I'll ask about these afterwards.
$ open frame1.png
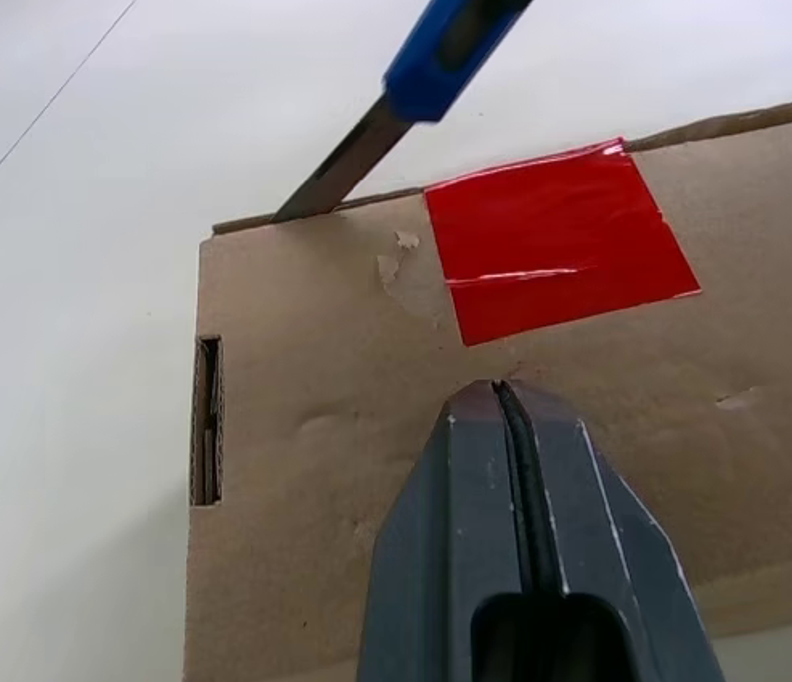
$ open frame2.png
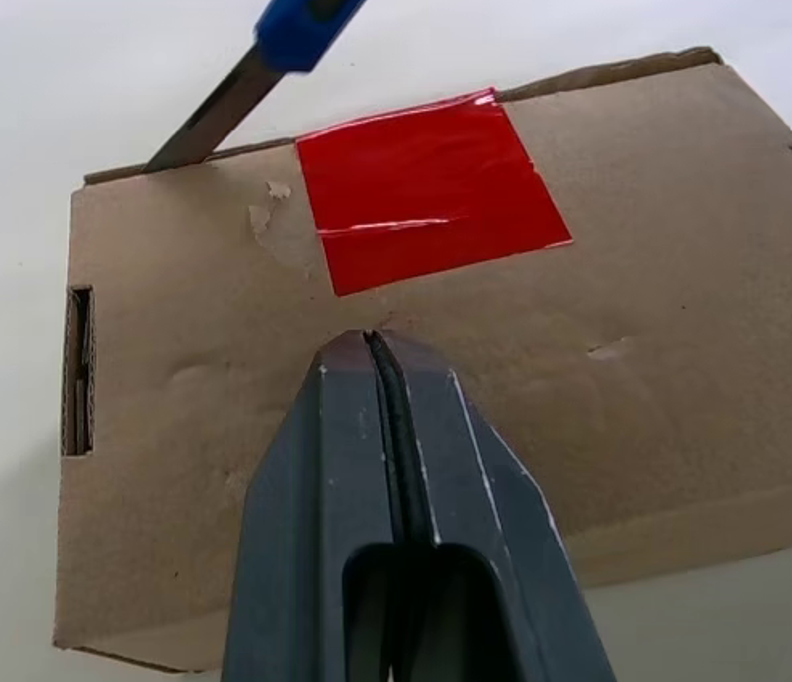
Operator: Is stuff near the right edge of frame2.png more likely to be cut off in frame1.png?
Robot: yes
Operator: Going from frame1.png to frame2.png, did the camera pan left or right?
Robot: right
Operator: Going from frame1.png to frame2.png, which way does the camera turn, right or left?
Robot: right
